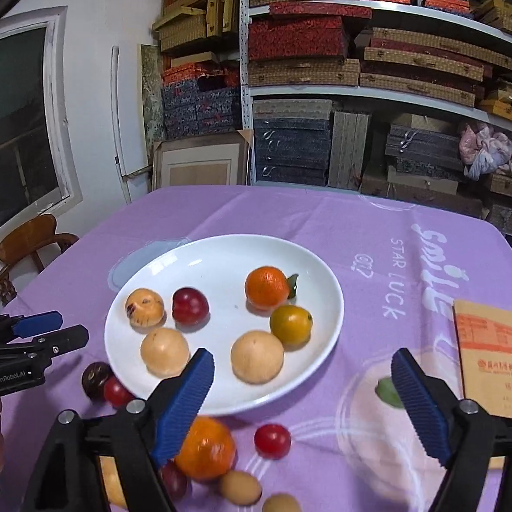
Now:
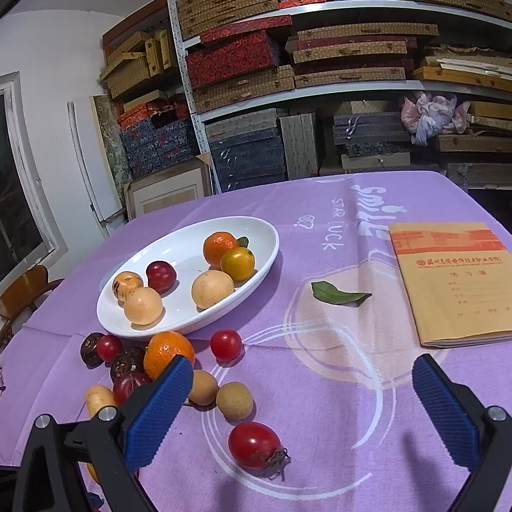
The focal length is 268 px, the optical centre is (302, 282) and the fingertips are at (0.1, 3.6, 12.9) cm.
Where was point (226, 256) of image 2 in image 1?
[279, 313]
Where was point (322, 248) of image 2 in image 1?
[383, 313]
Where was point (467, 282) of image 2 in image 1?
out of view
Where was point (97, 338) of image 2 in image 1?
[104, 376]
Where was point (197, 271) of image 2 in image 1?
[233, 306]
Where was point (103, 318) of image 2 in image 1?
[111, 347]
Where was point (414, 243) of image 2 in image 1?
[478, 335]
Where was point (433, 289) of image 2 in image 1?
[489, 403]
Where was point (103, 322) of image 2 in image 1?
[111, 354]
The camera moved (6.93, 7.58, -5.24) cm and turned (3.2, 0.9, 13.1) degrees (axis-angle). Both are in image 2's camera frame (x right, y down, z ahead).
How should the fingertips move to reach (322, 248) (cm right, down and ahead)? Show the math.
Match in image 1: (383, 313)
Lens distortion: small
With the camera's turn undone = (383, 313) rotated by (-3.2, -0.9, -13.1) degrees = (386, 309)
Parallax in x = 386 - 322 = 64 px
Pixels from centre = 386 - 302 = 84 px
Depth = (focal length * move right - pixels from centre * move ahead) / parallax = (268 * 6.93 - 84 * (-5.24)) / 64 = (1857.24 - (-440.16)) / 64 = 2297.4 / 64 = 35.9 cm
Right of the camera = (x - centre x) * depth / focal length = (322 - 302) * 35.9 / 268 = 2.7 cm
Down from the camera = (y - centre y) * depth / focal length = (248 - 282) * 35.9 / 268 = -4.6 cm
From the fingertips = (right, down, depth) - fingertips = (2.7, -4.6, 35.9) - (0.1, 3.6, 12.9) = (2.6, -8.2, 23.0) cm
Between the fingers? no
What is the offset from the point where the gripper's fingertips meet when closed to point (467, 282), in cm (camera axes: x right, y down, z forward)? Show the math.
Match in image 1: out of view, so can't triangulate
Depth by eye ≈ 23.5 cm
Right of the camera ≈ 16.8 cm
Down from the camera ≈ 0.0 cm
From the fingertips = (right, down, depth) - fingertips = (16.8, 0.0, 23.5) - (0.1, 3.6, 12.9) = (16.7, -3.6, 10.6) cm
Between the fingers? no
